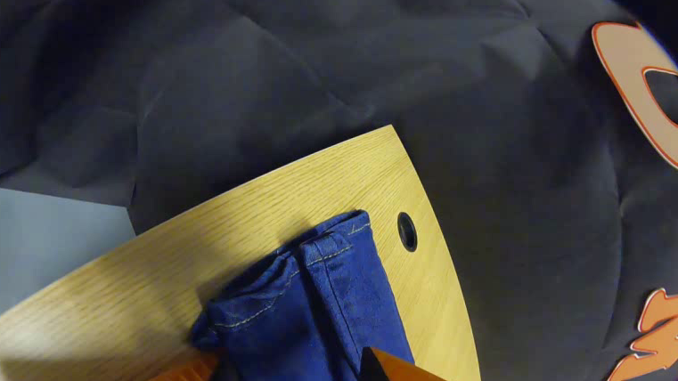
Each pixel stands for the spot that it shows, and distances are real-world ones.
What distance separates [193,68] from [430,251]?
0.48 metres

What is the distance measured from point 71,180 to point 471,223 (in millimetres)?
896

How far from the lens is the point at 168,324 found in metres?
0.11

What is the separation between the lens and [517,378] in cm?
47.8

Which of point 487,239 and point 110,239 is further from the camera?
point 110,239

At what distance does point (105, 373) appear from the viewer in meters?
0.07

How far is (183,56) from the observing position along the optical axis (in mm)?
318

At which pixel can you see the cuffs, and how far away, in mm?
[331,247], 202 mm

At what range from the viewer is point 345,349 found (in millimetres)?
173

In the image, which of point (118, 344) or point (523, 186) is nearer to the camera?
point (118, 344)

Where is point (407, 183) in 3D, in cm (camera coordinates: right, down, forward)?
(10.8, -1.4, 44.2)

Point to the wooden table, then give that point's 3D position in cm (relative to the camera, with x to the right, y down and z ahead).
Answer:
(104, 306), at (-10.8, 5.7, 8.8)

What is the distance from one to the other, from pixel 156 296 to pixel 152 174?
49.0cm

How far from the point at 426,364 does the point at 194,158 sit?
0.54 metres

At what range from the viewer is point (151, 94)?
0.36m

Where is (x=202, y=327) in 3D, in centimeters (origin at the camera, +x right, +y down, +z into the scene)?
(-7.0, 7.9, 11.9)

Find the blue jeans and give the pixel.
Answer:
[309, 324]

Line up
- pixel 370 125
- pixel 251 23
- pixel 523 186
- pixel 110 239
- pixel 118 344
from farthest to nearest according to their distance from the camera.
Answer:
pixel 110 239
pixel 370 125
pixel 523 186
pixel 251 23
pixel 118 344

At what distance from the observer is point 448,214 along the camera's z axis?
1.613 feet

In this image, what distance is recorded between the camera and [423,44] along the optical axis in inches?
13.20
